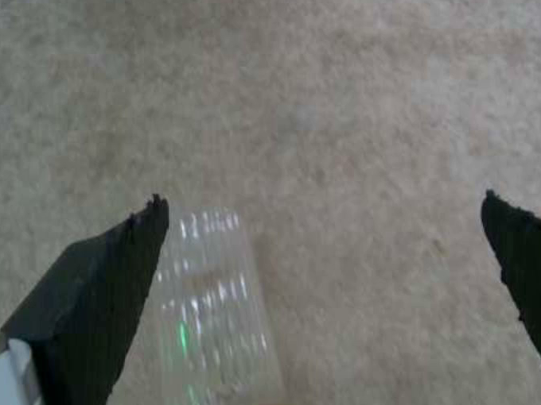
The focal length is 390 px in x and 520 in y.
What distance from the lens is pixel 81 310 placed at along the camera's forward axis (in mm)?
82

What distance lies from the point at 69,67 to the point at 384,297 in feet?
0.84

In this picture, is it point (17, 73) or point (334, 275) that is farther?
point (17, 73)

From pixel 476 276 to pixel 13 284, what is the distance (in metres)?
0.27

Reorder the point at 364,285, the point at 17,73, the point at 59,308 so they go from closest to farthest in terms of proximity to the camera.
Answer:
1. the point at 59,308
2. the point at 364,285
3. the point at 17,73

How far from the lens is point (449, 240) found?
243mm

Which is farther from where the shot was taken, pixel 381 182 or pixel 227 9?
pixel 227 9

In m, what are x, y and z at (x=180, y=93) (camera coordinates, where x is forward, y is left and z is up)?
(0.290, 0.065, 0.060)

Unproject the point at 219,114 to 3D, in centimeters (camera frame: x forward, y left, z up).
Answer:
(28.3, 3.6, 4.7)

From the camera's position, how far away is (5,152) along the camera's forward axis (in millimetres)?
263

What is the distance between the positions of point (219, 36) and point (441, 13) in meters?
0.20

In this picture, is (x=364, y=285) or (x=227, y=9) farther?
(x=227, y=9)

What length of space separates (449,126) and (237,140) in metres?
0.16

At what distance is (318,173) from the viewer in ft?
0.86

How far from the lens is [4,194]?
25.0 centimetres

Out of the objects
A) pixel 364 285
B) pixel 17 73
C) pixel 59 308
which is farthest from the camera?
pixel 17 73

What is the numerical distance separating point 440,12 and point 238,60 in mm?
184

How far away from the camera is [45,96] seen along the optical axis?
11.21 inches

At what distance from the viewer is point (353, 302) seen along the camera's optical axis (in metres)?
0.23

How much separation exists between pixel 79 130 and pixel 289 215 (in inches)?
5.91

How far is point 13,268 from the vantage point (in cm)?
23.0

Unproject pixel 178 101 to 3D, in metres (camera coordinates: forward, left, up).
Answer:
(0.287, 0.066, 0.055)

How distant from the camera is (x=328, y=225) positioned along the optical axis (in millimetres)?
246
